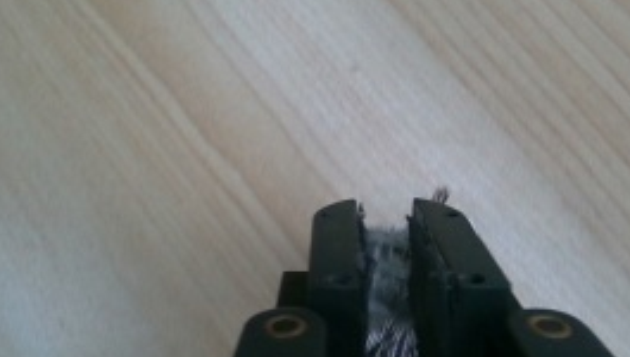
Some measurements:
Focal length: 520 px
How much distance separates the camera from the surface at (x=531, y=24)?
A. 310 millimeters
B. 75 millimeters
C. 153 millimeters
C

What's the spatial distance between the surface at (x=405, y=5) and the surface at (x=101, y=282)?
A. 117 millimeters
B. 200 millimeters
A

Give the depth of the surface at (x=567, y=151) relative to the camera.
A. 209 millimeters
B. 143 millimeters
B

Tell me the distance from the viewpoint to the surface at (x=521, y=165).
A. 1172 millimeters
B. 288 millimeters
C. 143 millimeters
D. 581 millimeters
C

Say how far the surface at (x=24, y=203) is from the surface at (x=521, y=165).
A. 139 millimeters
B. 37 millimeters
C. 72 millimeters
D. 267 millimeters
A

Say the depth of the surface at (x=177, y=267).
A. 72 millimeters
B. 140 millimeters
B

